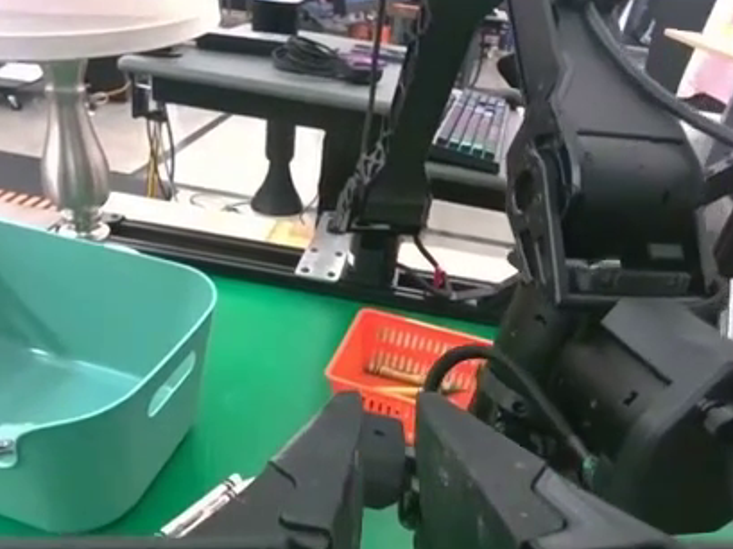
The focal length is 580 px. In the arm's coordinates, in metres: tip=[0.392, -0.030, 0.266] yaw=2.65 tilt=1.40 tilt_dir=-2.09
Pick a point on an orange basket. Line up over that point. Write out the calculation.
Orange basket: pixel (398, 343)
Where the gripper would land: below the picture
Gap right in the picture ≈ 0.075 m
Gap up in the picture ≈ 0.378 m
Picture right, in the arm's axes = (cos(yaw), sin(yaw)) = (cos(2.65), sin(2.65)) = (-0.882, 0.472)
Picture up, in the arm's axes = (-sin(yaw), cos(yaw)) = (-0.472, -0.882)
Move = gap right · picture right + gap up · picture up = 0.075 · (-0.882, 0.472) + 0.378 · (-0.472, -0.882) = (-0.245, -0.298) m
New position = tip + move = (0.392, -0.030) + (-0.245, -0.298) = (0.147, -0.328) m
Length of the move = √((-0.245)² + (-0.298)²) = 0.386 m
Lined up before the move (within 0.02 m)? 0.386 ≥ 0.02, so no
